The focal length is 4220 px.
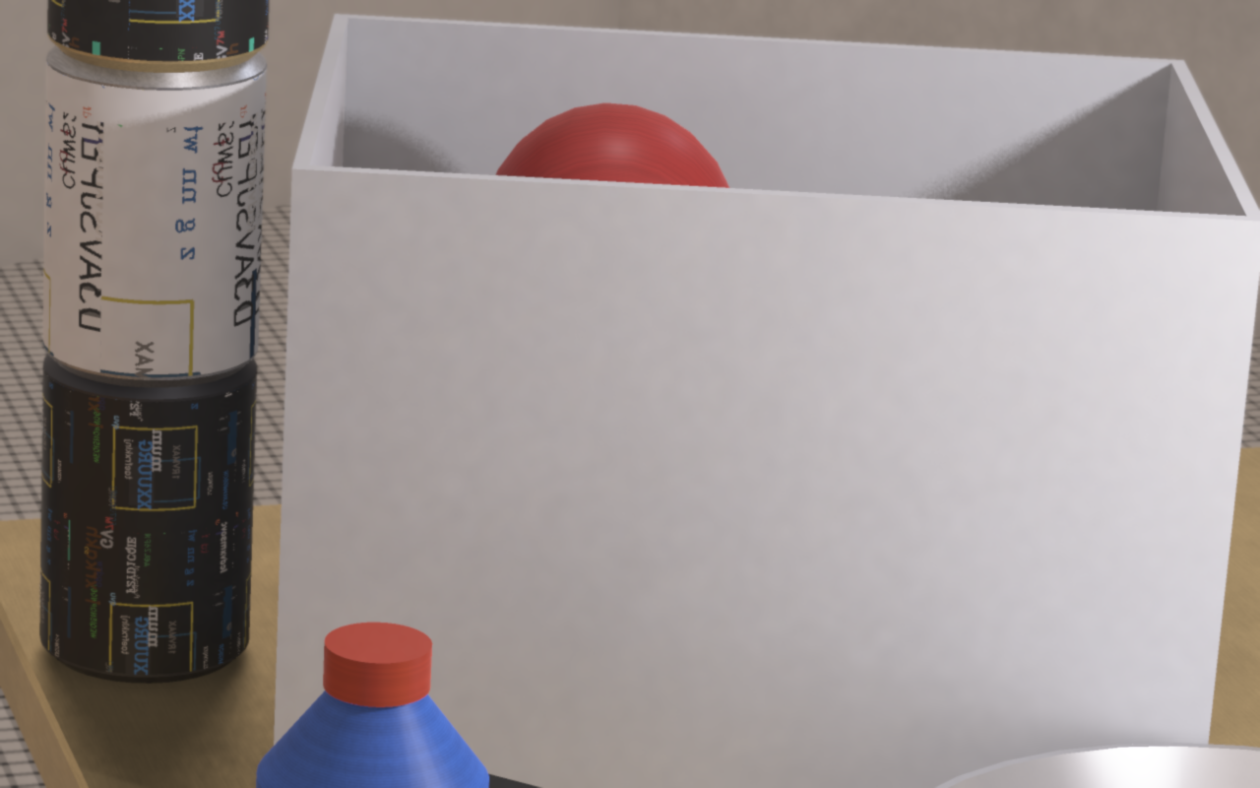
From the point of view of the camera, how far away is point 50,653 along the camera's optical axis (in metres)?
1.480

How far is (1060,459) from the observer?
52.25 inches

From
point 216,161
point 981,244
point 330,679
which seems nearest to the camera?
point 330,679

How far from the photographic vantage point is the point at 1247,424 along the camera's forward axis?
4369 millimetres

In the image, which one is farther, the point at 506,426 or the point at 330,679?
the point at 506,426

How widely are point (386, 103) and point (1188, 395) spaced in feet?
1.076

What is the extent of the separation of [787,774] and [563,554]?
0.105 metres

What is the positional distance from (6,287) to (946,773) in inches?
130.25

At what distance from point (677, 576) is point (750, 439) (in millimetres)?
51

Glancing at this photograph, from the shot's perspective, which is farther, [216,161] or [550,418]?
[216,161]

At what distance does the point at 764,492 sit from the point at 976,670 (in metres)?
0.091

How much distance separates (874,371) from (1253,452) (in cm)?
48.8

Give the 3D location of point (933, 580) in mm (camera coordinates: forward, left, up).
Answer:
(1340, -96, -59)

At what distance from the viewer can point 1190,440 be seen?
4.348ft

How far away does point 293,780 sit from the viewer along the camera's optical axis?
1.165m

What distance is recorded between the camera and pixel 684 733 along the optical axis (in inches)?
53.44

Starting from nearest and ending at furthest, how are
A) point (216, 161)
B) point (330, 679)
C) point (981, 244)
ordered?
point (330, 679) → point (981, 244) → point (216, 161)

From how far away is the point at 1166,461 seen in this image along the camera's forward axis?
1.327m

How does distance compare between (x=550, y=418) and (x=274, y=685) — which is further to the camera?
(x=274, y=685)

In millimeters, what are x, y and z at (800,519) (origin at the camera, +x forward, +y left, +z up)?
(1334, -54, -40)

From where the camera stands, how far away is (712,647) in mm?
1348

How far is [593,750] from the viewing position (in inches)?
53.51

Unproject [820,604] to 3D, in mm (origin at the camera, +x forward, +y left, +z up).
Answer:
(1343, -61, -67)
